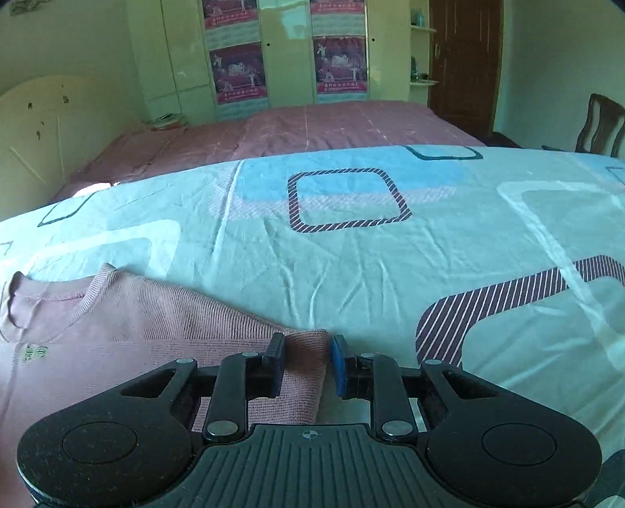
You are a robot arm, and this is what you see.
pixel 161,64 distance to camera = 170.6cm
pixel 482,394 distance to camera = 6.5cm
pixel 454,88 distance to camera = 232.7cm
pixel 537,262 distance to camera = 18.7cm
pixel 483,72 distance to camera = 220.3cm
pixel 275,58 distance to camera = 180.2cm
